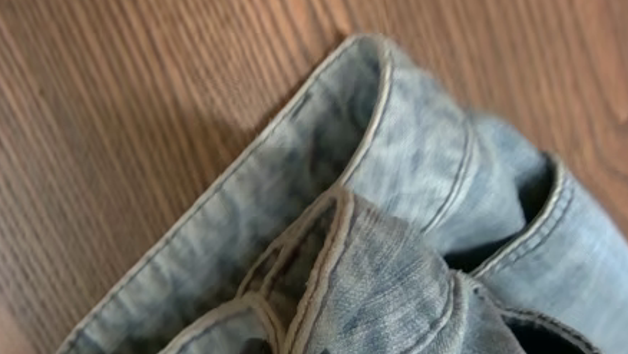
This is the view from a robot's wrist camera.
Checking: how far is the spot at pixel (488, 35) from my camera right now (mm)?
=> 209 mm
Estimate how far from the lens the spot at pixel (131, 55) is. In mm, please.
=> 162 mm
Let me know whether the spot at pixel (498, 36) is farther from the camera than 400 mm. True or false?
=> false
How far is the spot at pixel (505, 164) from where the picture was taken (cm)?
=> 18.7 cm
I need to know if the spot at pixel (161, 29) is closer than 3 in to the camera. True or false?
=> false
